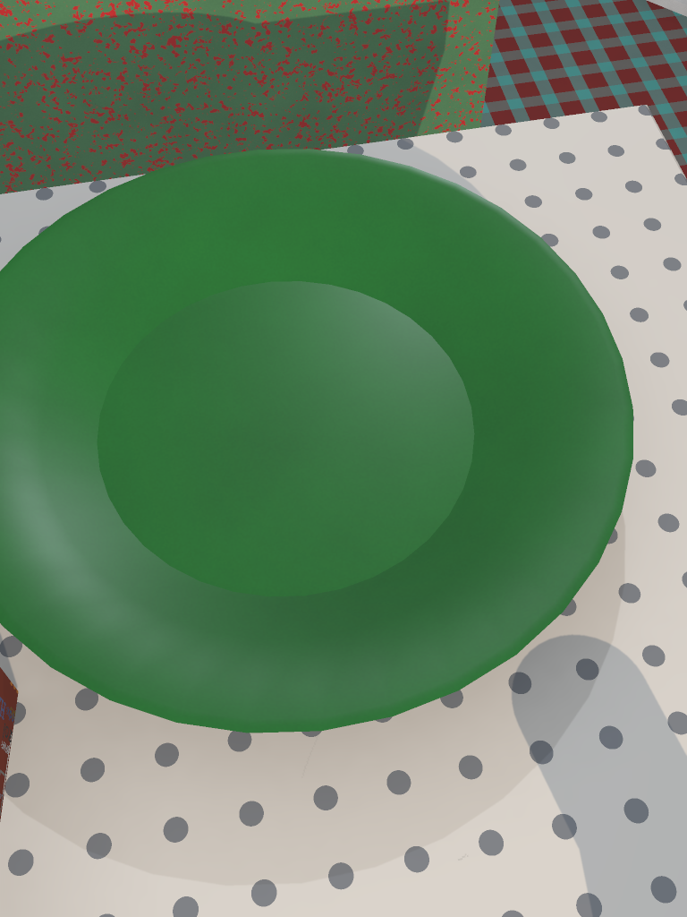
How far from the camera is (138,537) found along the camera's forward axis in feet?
0.892

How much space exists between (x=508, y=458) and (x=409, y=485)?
0.028 meters

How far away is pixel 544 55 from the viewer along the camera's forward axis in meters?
1.422

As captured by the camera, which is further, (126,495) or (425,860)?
(126,495)

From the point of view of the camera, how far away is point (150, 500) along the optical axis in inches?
10.94

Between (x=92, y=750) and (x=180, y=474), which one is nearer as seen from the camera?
(x=92, y=750)

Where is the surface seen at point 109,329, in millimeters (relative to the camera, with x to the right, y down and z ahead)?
(-68, -37, 303)

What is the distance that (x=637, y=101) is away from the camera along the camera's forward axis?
4.508 ft

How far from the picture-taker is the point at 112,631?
0.247m

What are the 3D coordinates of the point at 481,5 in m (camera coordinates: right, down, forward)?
(0.070, -0.230, 0.534)

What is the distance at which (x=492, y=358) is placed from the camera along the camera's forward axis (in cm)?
29.8

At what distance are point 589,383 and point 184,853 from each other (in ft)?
0.513

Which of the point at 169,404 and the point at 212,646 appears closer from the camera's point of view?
the point at 212,646

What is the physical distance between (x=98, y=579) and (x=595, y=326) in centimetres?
14.9

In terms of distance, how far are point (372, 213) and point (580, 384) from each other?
0.086 meters

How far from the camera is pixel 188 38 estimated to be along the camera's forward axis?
1.691 feet

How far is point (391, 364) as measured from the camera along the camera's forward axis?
0.991 ft
